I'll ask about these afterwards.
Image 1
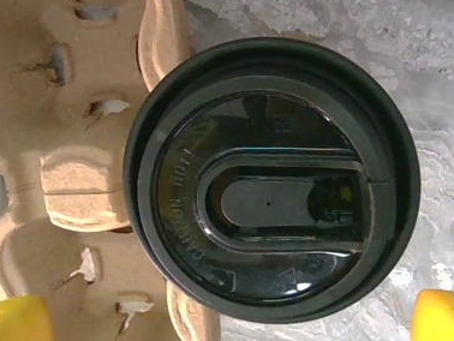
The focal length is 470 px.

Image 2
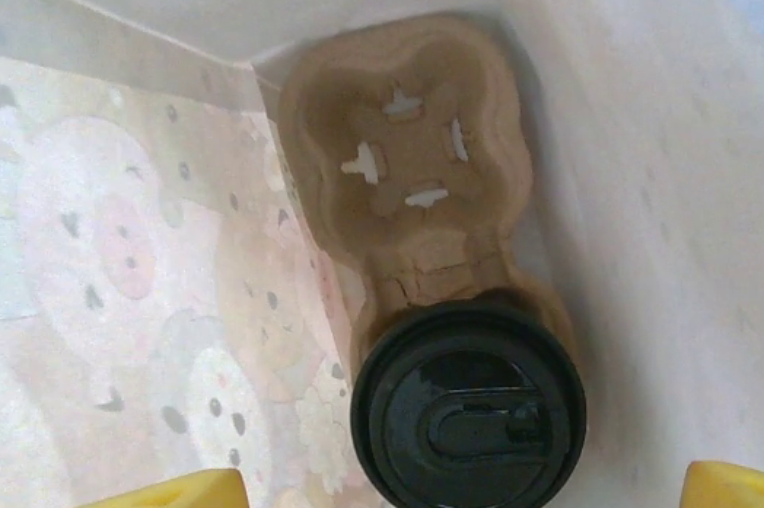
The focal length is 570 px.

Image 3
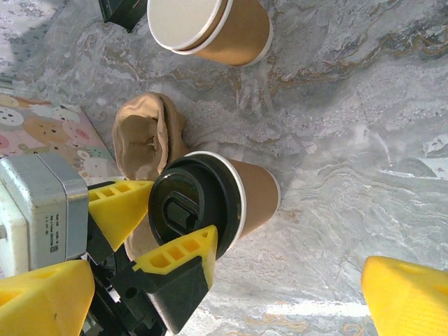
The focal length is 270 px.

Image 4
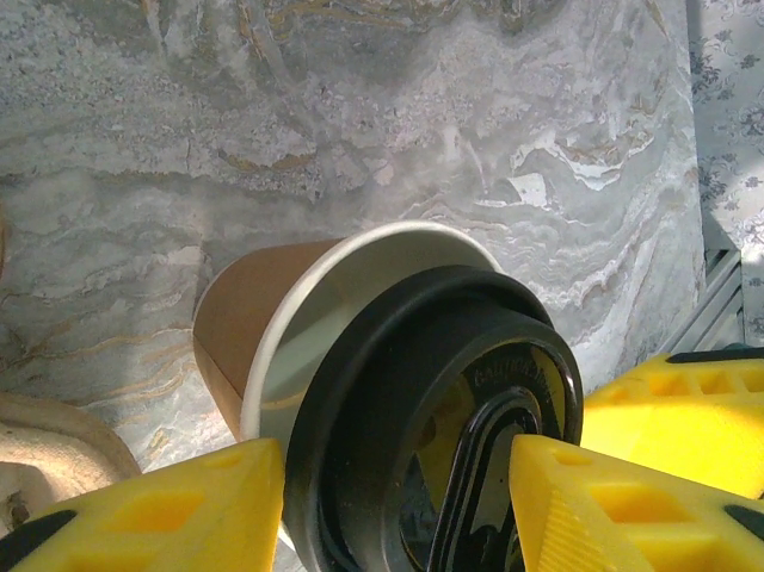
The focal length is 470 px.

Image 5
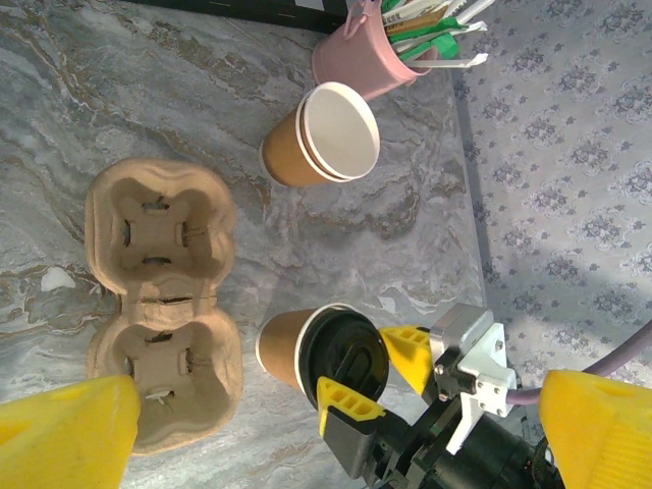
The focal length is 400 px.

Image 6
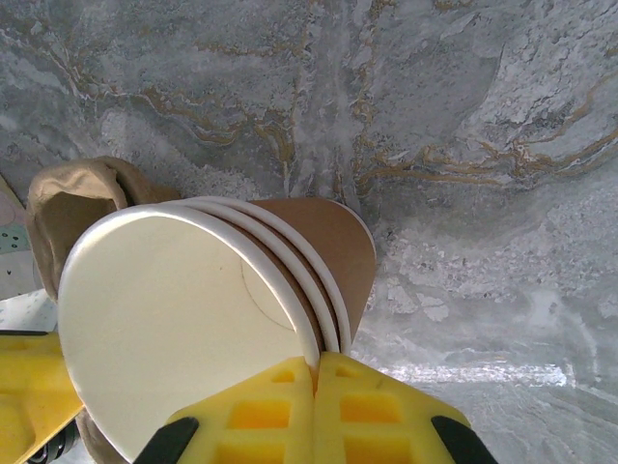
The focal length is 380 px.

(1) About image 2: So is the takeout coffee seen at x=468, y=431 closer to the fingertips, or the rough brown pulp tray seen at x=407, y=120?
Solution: the takeout coffee
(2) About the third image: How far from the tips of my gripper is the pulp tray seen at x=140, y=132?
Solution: 12.5 inches
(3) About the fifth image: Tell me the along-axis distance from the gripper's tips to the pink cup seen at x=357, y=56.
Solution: 15.9 inches
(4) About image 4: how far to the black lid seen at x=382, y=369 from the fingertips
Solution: 0.7 inches
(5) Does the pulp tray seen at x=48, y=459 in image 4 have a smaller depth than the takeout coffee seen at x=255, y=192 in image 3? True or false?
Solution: true
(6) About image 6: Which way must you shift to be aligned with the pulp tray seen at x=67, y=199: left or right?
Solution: left
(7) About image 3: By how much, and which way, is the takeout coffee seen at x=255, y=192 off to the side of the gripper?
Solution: right: 1.0 inches
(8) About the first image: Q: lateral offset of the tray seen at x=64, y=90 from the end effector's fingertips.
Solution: left: 3.3 inches
